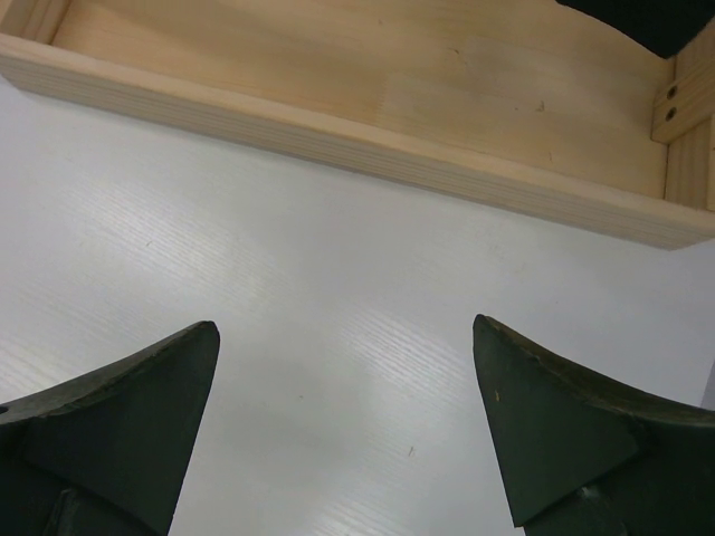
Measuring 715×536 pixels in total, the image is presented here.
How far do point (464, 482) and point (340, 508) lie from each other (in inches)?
3.63

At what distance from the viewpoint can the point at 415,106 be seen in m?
0.377

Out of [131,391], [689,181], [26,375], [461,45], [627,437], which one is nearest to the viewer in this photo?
[627,437]

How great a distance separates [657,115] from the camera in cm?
38.6

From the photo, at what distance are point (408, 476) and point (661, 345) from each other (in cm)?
23.2

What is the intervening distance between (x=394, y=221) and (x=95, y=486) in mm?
301

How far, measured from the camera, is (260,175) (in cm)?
35.9

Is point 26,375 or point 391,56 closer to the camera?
point 26,375

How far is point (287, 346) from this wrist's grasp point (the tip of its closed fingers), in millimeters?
193

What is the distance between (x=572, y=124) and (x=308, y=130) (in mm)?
236

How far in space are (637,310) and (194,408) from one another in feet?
1.184

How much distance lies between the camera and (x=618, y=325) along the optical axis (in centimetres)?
35.6

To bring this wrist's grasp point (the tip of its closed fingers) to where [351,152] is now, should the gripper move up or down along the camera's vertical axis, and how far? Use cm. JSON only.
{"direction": "up", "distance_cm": 11.0}

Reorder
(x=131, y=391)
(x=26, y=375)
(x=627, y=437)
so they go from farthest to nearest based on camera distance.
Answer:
(x=26, y=375)
(x=131, y=391)
(x=627, y=437)

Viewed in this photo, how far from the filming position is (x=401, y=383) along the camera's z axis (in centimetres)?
33.3

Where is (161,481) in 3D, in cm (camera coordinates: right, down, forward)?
(-4.8, 5.1, 10.6)

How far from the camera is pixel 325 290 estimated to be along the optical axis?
343 millimetres

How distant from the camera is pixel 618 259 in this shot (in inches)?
14.48

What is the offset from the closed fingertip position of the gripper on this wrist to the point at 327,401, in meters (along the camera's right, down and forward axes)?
(-0.019, 0.077, 0.177)

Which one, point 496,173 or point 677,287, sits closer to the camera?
point 496,173

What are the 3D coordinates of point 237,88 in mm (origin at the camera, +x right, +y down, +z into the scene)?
(-103, -153, 368)

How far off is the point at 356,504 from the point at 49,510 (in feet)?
0.916

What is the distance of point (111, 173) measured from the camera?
1.147 feet

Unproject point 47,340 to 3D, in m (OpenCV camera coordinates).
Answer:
(-0.229, 0.050, 0.319)

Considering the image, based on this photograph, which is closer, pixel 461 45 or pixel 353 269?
pixel 353 269

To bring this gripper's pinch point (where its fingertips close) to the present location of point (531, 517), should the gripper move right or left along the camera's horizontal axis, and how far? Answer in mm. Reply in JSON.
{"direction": "right", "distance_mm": 45}

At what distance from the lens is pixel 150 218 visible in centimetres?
34.4
